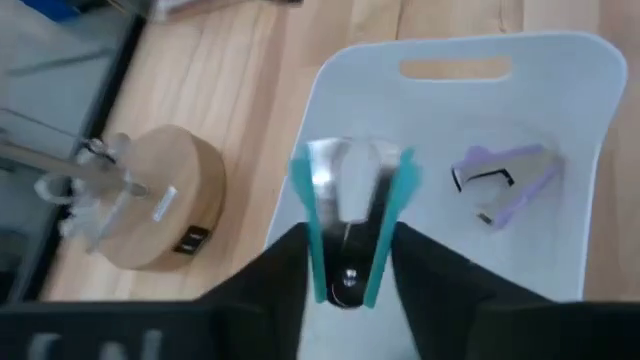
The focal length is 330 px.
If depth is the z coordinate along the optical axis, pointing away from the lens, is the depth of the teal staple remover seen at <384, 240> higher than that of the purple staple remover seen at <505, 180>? No
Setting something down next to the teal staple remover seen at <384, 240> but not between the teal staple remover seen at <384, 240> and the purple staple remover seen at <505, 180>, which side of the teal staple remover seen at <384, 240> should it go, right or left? Left
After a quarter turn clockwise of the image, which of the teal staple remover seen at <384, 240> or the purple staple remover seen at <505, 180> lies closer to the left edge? The teal staple remover
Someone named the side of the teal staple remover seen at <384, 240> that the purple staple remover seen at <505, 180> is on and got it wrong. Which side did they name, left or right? Left
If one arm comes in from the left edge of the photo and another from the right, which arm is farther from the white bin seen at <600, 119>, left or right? Left
